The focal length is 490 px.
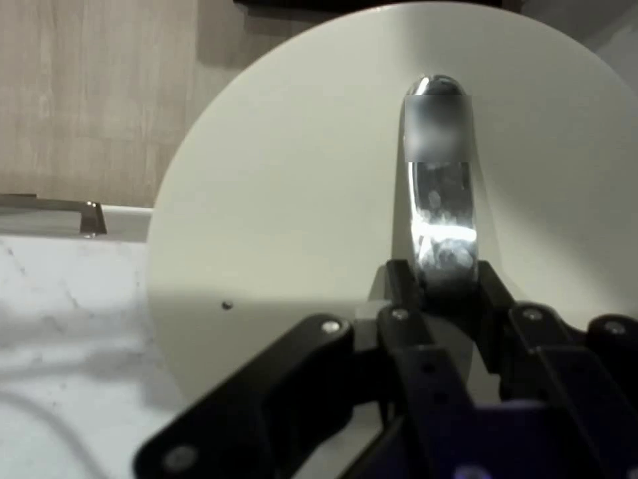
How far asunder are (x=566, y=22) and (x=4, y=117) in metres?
1.23

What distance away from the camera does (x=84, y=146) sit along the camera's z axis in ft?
3.83

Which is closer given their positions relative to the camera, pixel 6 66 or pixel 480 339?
pixel 480 339

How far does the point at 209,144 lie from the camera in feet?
0.52

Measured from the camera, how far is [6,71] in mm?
1151

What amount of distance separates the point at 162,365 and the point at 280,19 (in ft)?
3.58

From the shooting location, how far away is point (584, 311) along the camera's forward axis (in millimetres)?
176

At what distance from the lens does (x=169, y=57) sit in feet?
3.82

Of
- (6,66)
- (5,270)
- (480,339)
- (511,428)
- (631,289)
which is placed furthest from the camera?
(6,66)

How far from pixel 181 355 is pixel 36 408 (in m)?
0.12

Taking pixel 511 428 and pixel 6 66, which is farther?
pixel 6 66

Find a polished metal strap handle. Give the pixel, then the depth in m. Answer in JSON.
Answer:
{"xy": [444, 206], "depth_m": 0.150}

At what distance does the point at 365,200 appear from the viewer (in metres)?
0.17

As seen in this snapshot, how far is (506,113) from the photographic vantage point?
15.7 centimetres

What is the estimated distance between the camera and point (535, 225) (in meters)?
0.17

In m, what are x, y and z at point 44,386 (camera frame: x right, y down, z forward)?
(-0.132, 0.071, 0.245)

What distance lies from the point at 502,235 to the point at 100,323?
0.19 meters

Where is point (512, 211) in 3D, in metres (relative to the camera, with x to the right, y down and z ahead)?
(0.068, -0.010, 0.166)

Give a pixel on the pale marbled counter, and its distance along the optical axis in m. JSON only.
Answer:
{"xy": [19, 293], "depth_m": 0.239}
